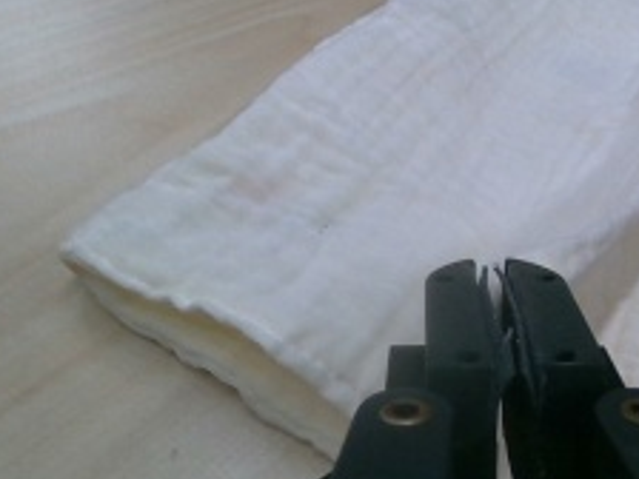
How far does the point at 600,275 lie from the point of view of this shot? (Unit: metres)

Approximately 0.169 m.

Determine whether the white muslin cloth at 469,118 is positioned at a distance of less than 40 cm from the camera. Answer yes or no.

Yes.

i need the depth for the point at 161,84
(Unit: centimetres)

20.4 cm.

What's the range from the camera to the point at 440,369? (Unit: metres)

Approximately 0.076 m.

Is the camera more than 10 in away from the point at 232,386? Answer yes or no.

No.

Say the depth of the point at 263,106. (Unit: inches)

It's 7.2 in away.

